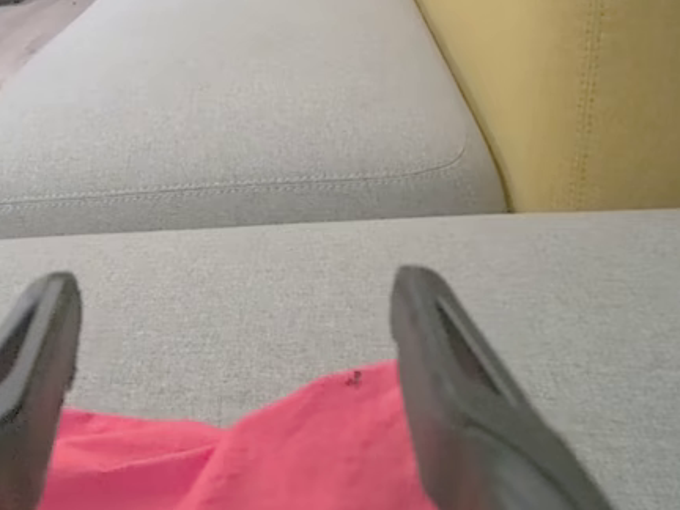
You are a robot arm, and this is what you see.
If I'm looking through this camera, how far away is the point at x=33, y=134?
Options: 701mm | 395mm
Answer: 701mm
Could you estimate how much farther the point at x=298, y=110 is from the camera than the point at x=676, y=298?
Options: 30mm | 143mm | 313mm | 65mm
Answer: 313mm
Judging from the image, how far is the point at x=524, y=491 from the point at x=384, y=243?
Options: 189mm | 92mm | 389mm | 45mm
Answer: 389mm
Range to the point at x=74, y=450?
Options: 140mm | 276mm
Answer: 276mm
